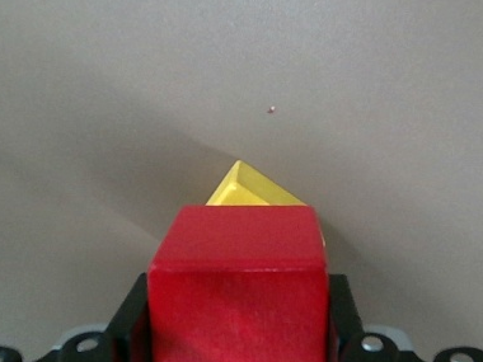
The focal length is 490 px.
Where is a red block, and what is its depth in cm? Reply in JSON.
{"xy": [237, 273], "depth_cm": 13.5}
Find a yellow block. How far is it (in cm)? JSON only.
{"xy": [242, 186], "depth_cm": 21.9}
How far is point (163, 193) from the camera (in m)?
0.253
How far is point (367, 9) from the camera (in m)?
0.244
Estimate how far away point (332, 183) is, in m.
0.254
